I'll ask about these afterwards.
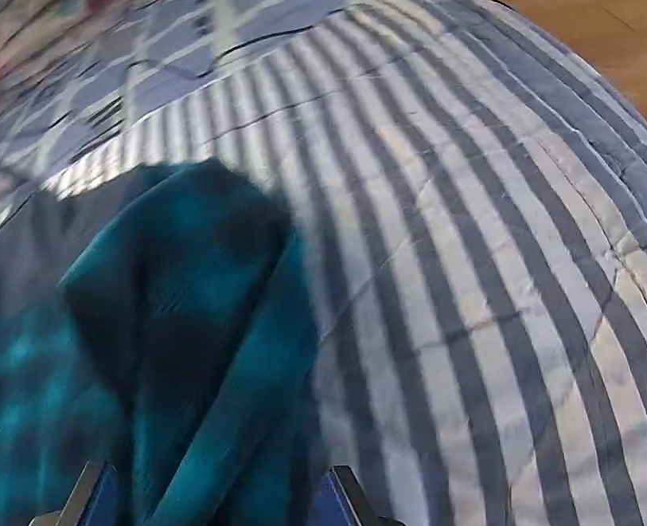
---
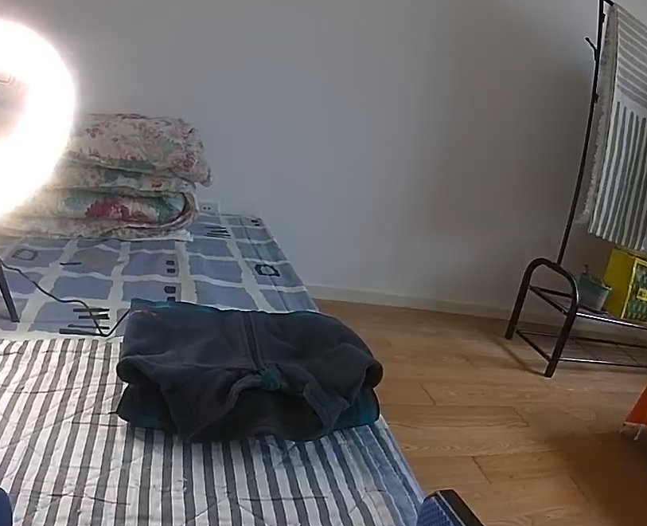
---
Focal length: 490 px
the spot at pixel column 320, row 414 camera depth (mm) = 519
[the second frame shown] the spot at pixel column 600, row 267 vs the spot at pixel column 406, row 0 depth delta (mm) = 301
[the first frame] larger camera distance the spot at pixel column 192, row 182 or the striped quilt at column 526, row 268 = spot at pixel column 192, row 182
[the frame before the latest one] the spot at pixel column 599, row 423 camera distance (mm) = 153
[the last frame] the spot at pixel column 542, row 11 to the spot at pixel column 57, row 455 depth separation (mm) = 1436
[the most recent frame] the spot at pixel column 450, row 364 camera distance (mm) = 1652
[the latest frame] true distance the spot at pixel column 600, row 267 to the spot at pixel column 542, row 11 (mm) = 1152
